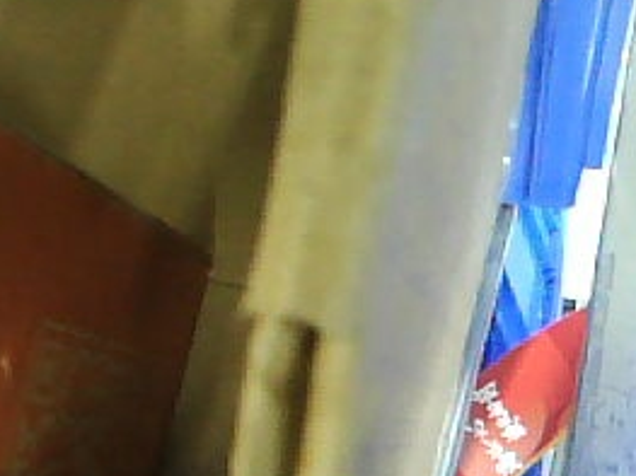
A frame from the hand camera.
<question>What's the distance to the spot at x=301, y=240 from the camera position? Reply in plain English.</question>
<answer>2.9 inches, roughly.</answer>
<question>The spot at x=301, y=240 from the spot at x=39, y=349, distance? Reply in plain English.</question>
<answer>Around 4.1 inches, point to point.</answer>
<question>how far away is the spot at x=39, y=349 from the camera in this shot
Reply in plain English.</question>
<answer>That's 6.7 inches.</answer>
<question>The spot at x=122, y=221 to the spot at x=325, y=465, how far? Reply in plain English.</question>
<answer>Close to 4.7 inches.</answer>
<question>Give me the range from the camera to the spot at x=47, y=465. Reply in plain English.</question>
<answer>Close to 7.0 inches.</answer>
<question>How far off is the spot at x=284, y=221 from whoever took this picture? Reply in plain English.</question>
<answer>The spot at x=284, y=221 sits about 3.0 inches away.</answer>
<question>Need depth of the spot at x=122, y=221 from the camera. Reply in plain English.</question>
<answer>Somewhere near 7.5 inches.</answer>
